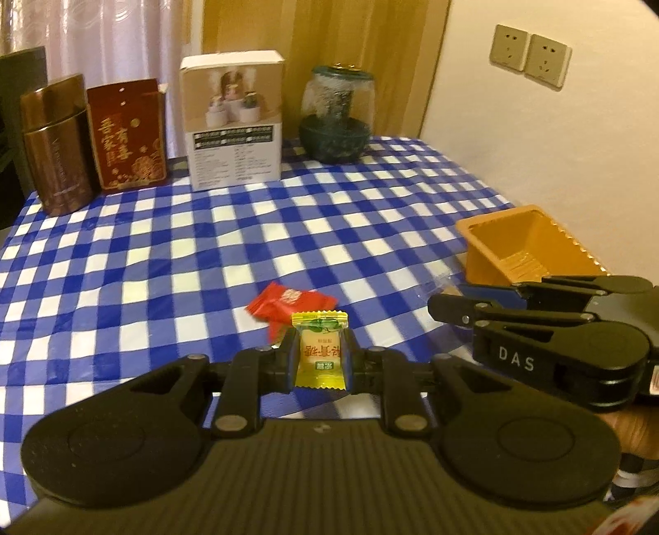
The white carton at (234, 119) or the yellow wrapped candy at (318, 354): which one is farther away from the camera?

white carton

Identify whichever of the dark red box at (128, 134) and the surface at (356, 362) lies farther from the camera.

dark red box at (128, 134)

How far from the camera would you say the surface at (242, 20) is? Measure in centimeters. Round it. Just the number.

38

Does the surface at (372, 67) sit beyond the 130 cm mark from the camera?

No

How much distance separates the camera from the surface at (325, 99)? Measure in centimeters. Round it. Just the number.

44

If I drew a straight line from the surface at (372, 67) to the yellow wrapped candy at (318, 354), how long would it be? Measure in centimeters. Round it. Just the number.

59

